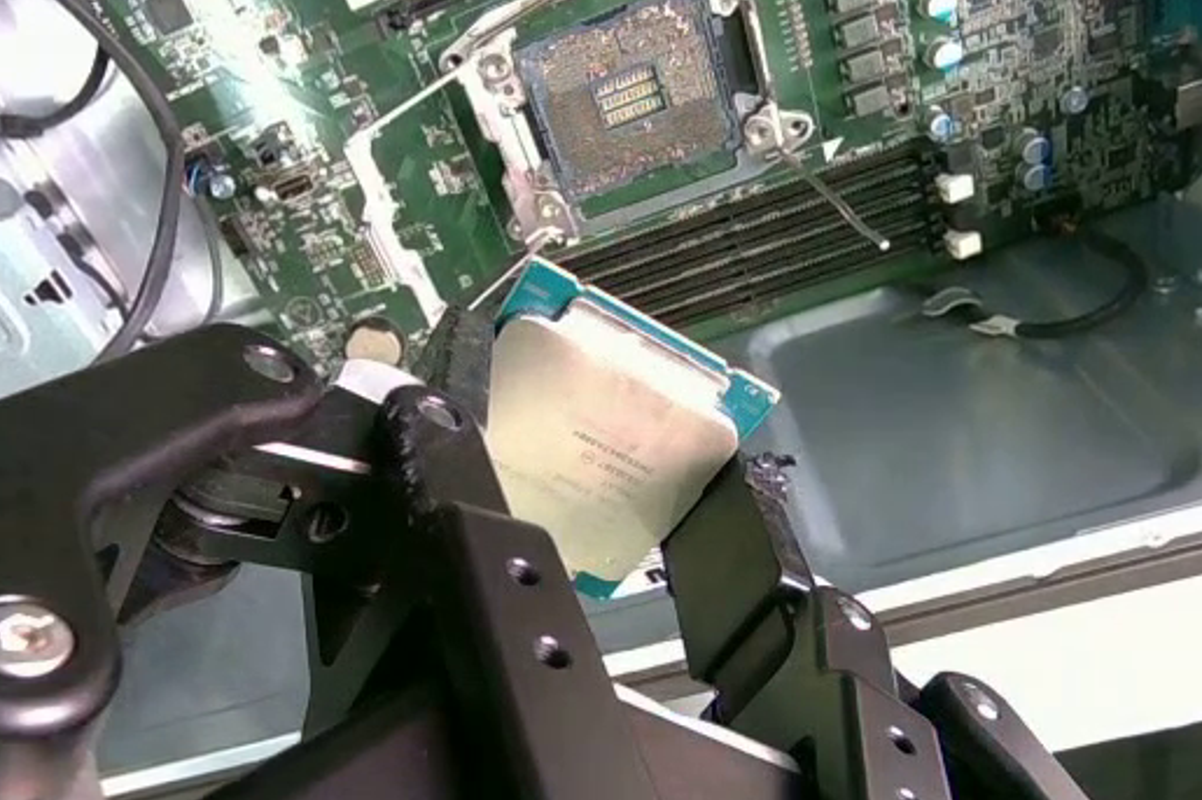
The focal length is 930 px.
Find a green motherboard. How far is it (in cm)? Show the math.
Location: (696, 110)
Edges: (190, 145), (1186, 145)
Span in pixels = 1186 − 190 = 996 px
Actual span ≈ 31.3 cm
Depth = focal length × actual span ÷ span in pixels = 930 × 31.3 ÷ 996 = 29.2 cm
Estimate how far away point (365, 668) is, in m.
0.097
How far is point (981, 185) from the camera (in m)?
0.293
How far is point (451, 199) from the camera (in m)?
0.306
